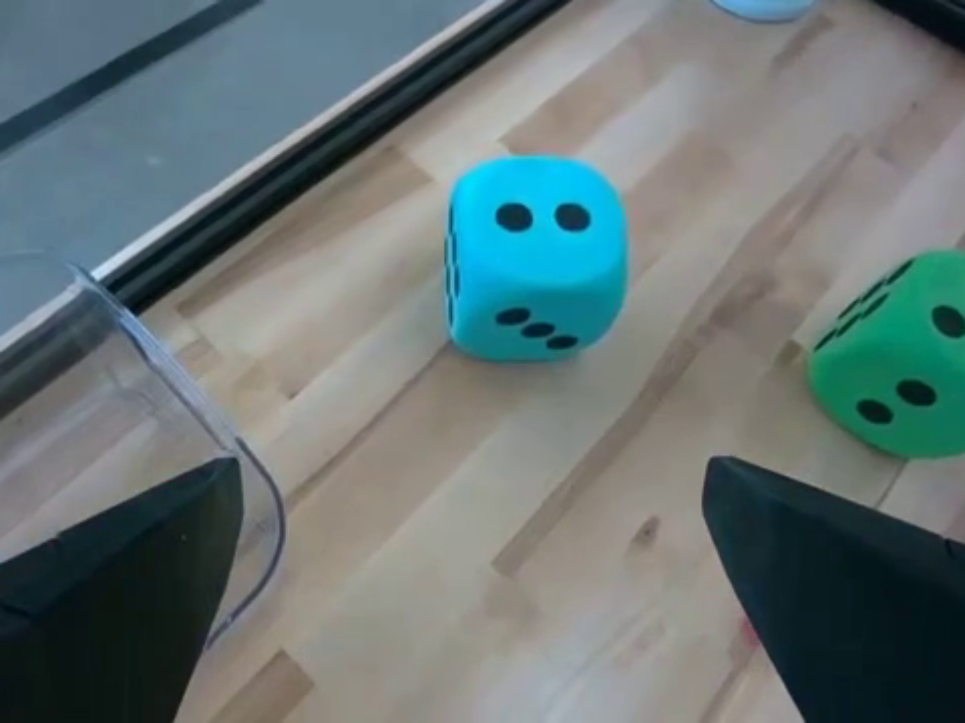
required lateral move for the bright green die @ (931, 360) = right
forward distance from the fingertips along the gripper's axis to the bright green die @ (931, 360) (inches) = 7
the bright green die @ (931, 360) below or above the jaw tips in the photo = above
